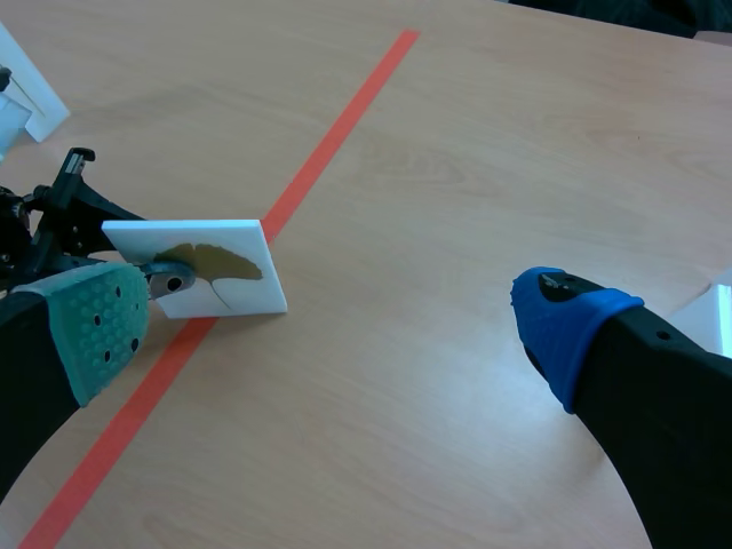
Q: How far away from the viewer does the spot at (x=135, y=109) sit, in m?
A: Close to 0.470 meters.
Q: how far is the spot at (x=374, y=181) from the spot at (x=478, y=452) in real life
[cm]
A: Somewhere around 24.0 centimeters.
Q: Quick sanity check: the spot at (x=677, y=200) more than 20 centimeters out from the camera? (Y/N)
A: Y.
